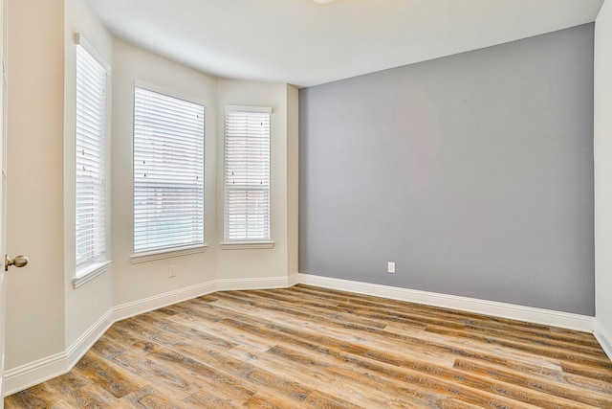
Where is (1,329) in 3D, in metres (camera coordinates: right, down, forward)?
(-1.16, 0.48, 1.31)

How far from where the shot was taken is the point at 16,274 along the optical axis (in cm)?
210

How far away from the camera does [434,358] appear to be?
2467mm

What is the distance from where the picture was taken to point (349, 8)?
106 inches

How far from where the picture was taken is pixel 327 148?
4.42 metres

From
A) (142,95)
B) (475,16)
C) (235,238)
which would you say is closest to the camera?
(475,16)

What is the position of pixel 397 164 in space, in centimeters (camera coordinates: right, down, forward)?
(103, -45, 390)

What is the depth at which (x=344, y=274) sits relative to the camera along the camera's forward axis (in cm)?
430

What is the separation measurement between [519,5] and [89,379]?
4021 mm

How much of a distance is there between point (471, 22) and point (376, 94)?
4.29 feet

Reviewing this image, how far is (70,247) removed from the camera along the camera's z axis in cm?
242

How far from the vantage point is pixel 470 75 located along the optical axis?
3.44 metres

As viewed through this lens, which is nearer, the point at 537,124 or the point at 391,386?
the point at 391,386

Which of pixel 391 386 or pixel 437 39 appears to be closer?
pixel 391 386

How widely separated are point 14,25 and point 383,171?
3.34 meters

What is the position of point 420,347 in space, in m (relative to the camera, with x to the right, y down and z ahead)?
(0.88, 1.10, 2.66)

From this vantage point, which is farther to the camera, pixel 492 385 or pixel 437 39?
pixel 437 39

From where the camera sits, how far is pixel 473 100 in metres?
3.43

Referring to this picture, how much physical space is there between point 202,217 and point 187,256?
0.47 metres

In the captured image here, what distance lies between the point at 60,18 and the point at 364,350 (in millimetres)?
3132

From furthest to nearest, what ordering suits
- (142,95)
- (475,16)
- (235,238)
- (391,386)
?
1. (235,238)
2. (142,95)
3. (475,16)
4. (391,386)

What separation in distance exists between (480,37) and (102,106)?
3.42 m

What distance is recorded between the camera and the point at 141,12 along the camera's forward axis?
277cm
